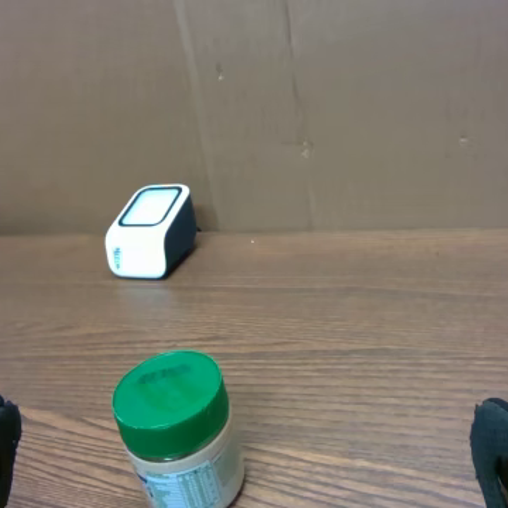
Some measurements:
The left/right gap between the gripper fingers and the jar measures 47 mm left.
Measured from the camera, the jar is 254 mm away.
